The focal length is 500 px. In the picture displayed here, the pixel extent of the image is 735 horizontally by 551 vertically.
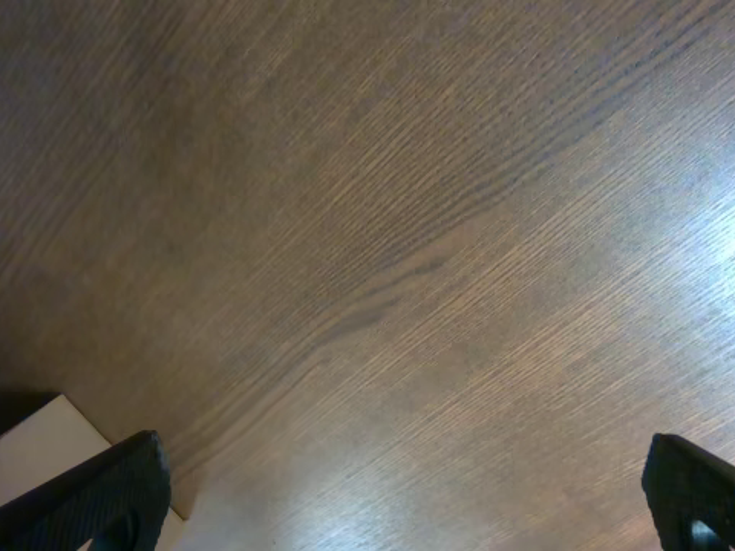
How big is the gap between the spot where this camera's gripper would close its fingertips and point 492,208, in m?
0.19

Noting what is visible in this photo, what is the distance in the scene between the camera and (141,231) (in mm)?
306

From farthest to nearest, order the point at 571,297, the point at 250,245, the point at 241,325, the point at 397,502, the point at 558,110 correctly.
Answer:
the point at 397,502 > the point at 241,325 > the point at 250,245 > the point at 571,297 > the point at 558,110

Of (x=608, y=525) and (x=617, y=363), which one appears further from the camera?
(x=608, y=525)

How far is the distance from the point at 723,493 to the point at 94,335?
356 millimetres

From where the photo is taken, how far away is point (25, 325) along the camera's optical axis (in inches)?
13.66

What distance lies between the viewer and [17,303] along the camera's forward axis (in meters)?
0.34

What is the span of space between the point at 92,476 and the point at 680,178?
26.9 centimetres

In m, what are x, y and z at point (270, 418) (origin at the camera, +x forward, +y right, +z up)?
(0.339, -0.064, -0.096)

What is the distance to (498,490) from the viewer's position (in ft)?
1.07

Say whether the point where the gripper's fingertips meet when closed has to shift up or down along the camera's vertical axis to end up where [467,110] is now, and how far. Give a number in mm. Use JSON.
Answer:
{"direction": "up", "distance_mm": 118}

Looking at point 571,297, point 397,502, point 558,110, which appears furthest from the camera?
point 397,502

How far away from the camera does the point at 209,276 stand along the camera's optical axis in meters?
0.31

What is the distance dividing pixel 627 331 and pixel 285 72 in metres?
0.23

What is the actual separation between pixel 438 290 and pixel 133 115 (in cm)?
19.3

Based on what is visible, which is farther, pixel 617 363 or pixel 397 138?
pixel 617 363

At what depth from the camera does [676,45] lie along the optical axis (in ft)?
0.72

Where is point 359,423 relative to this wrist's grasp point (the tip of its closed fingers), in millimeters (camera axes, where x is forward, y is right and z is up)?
(233, -13, -62)

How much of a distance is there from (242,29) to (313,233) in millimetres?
109

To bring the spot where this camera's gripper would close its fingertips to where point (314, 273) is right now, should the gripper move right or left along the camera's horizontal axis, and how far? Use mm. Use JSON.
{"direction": "left", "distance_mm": 38}

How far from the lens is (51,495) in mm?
71

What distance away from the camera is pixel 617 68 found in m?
0.23

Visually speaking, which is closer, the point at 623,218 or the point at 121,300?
the point at 623,218

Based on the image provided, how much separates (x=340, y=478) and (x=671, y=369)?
0.23 m

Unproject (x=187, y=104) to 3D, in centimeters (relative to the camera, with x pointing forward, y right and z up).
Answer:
(27.3, -9.5, 9.1)

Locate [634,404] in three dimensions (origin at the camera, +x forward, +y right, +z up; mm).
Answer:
(287, 162, -79)

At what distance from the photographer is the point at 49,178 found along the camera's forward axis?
30.4 cm
